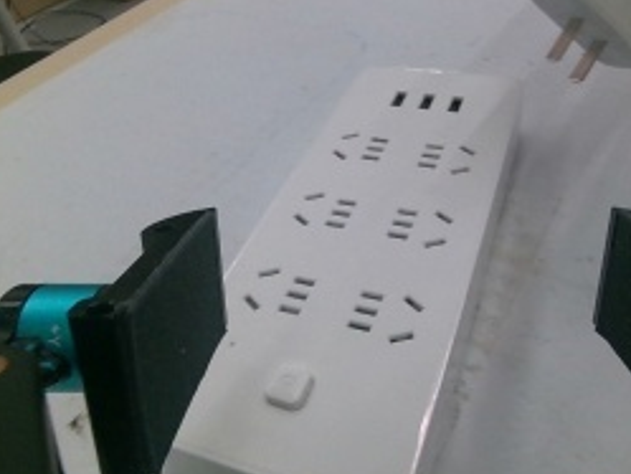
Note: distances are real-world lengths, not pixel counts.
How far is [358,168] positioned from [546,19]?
0.225 meters

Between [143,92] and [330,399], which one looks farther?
[143,92]

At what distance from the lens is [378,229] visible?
20.7 cm

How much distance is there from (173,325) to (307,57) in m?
0.322

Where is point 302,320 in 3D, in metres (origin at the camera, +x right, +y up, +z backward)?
(-0.004, -0.028, -0.183)

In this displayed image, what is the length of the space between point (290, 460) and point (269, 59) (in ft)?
0.967

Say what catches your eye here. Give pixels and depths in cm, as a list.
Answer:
- power strip [371, 277]: 19.1 cm
- white charger [619, 3]: 16.6 cm

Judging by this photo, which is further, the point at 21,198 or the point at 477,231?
the point at 21,198

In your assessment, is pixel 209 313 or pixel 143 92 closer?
pixel 209 313

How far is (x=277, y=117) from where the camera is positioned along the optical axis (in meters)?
0.328

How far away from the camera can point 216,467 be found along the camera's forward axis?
0.158 metres

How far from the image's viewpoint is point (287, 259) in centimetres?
20.4

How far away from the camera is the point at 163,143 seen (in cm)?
32.9

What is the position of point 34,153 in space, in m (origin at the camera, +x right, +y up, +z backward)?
(-0.168, 0.050, -0.345)

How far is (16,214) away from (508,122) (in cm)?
25.5

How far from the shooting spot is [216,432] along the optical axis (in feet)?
0.527

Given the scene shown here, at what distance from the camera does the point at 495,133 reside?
0.237m

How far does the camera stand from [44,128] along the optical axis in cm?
36.5
